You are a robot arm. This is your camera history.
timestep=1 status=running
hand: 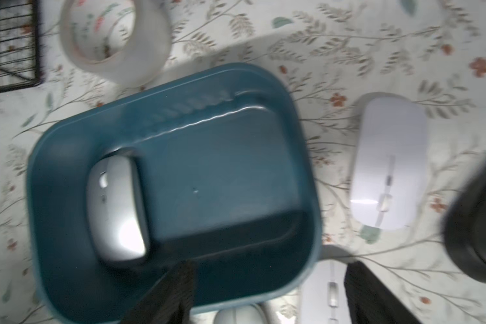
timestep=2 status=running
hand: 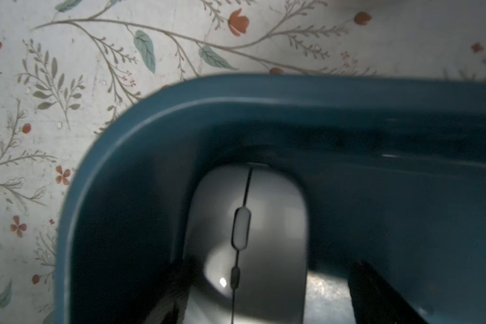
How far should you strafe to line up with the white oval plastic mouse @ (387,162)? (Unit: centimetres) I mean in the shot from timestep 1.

right by 10

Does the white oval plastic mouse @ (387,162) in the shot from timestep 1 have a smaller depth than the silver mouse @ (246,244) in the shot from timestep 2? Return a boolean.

false

